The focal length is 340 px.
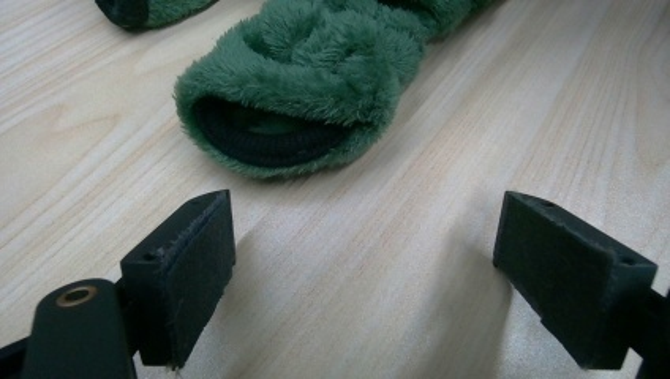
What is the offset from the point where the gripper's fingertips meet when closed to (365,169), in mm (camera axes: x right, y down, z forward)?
(1, -14, 5)

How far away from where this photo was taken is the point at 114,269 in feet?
0.33

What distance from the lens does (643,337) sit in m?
0.06

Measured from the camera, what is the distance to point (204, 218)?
2.90 inches

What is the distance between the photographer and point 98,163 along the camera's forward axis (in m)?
0.12

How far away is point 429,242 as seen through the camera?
10.6 centimetres

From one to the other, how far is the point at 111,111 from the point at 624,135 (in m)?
0.19

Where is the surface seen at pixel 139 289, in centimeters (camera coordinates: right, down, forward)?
(-3.2, 1.6, 5.6)

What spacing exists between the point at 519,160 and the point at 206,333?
0.12 m

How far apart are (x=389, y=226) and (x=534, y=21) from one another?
4.97 inches

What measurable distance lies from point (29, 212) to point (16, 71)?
0.07 metres

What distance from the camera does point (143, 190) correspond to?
114 mm

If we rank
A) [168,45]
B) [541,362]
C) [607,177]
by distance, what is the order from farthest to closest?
[168,45], [607,177], [541,362]

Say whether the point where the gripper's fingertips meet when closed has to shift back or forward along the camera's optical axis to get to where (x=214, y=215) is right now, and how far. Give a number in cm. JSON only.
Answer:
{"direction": "back", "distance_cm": 3.6}

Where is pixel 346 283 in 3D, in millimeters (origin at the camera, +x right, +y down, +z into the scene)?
(3, 27, 100)

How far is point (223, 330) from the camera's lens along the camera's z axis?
0.09 metres

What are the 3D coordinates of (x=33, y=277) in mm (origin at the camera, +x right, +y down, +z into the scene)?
(-89, 26, 100)

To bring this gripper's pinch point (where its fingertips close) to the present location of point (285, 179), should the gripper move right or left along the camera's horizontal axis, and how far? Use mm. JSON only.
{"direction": "left", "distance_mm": 27}

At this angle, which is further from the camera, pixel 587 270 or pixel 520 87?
pixel 520 87

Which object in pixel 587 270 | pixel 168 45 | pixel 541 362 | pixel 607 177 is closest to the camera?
pixel 587 270

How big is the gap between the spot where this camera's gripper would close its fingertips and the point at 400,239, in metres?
0.01

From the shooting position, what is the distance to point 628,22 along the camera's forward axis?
0.513ft

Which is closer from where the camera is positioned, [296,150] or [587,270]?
[587,270]

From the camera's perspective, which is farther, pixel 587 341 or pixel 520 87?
pixel 520 87

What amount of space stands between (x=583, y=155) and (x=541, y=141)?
0.01 meters

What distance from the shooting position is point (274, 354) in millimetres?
91

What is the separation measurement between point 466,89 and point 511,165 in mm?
37
